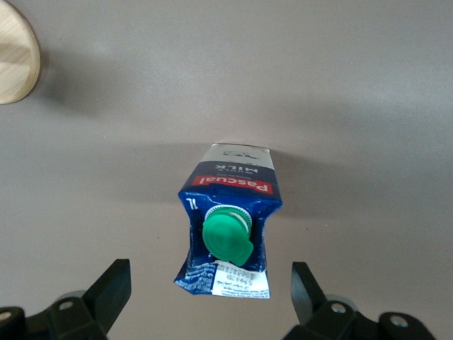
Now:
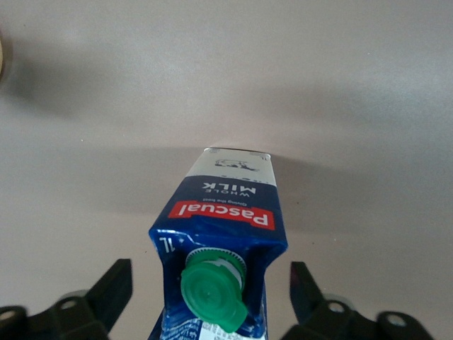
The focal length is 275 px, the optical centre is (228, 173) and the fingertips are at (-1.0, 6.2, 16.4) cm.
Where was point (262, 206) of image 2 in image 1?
[263, 180]
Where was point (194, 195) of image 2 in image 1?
[209, 172]
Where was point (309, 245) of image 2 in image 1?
[304, 230]
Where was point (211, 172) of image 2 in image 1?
[220, 159]
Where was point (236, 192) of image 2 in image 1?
[242, 171]
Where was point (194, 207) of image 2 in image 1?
[210, 178]
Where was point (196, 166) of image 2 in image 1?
[207, 155]
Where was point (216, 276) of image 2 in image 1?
[229, 223]
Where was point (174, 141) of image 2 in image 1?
[186, 137]
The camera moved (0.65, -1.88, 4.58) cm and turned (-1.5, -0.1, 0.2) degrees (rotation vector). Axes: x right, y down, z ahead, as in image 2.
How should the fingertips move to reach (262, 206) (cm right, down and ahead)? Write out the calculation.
Same point in image 1: (263, 180)
Lens distortion: small
Corrected for the turn = (263, 180) rotated by (1.5, 0.1, -0.2) degrees = (263, 173)
Disparity in y = 173 − 206 = -33 px
Pixels from centre = 173 − 173 = 0 px
Depth = (focal length × move down − pixels from centre × move ahead) ÷ disparity = (275 × (-1.88) − 0 × 4.58) ÷ (-33) = (-517 − 0) ÷ (-33) = -517 ÷ (-33) = 15.7 cm
Right of the camera = (x − centre x) × depth ÷ focal length = (262 − 228) × 15.7 ÷ 275 = 1.9 cm
Down from the camera = (y − centre y) × depth ÷ focal length = (206 − 173) × 15.7 ÷ 275 = 1.9 cm
Offset = (right, down, depth) − fingertips = (1.9, 1.9, 15.7) − (-1.0, 6.2, 16.4) = (2.9, -4.3, -0.7) cm
Between the fingers? no
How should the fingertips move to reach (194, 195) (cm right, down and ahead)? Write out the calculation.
Same point in image 1: (209, 172)
Lens distortion: small
Corrected for the turn = (209, 172) rotated by (1.5, 0.1, -0.2) degrees = (209, 165)
Disparity in y = 165 − 195 = -30 px
Pixels from centre = 165 − 173 = -8 px
Depth = (focal length × move down − pixels from centre × move ahead) ÷ disparity = (275 × (-1.88) − (-8) × 4.58) ÷ (-30) = (-517 − (-36.64)) ÷ (-30) = -480.36 ÷ (-30) = 16.0 cm
Right of the camera = (x − centre x) × depth ÷ focal length = (194 − 228) × 16.0 ÷ 275 = -2.0 cm
Down from the camera = (y − centre y) × depth ÷ focal length = (195 − 173) × 16.0 ÷ 275 = 1.3 cm
Offset = (right, down, depth) − fingertips = (-2.0, 1.3, 16.0) − (-1.0, 6.2, 16.4) = (-1.0, -4.9, -0.4) cm
Between the fingers? no
